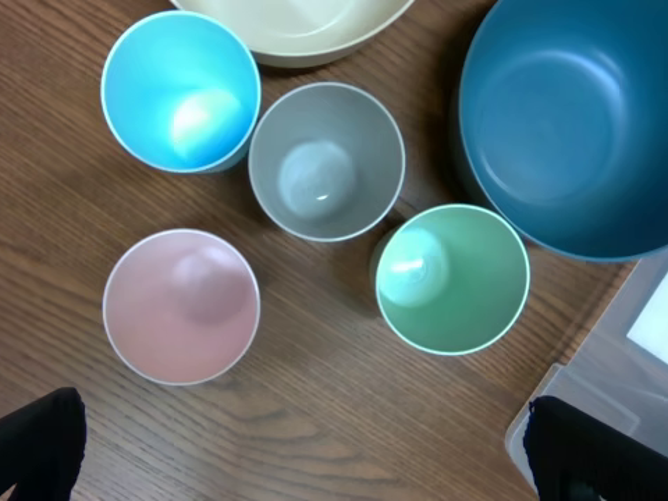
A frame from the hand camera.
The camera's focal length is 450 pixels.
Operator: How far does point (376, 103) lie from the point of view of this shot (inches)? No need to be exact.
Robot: around 9 in
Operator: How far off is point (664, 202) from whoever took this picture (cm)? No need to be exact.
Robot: around 29 cm
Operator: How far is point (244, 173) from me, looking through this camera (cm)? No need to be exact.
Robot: around 30 cm
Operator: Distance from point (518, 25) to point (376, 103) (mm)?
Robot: around 132 mm
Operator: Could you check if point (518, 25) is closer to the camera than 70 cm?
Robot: yes
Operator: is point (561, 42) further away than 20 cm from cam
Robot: yes
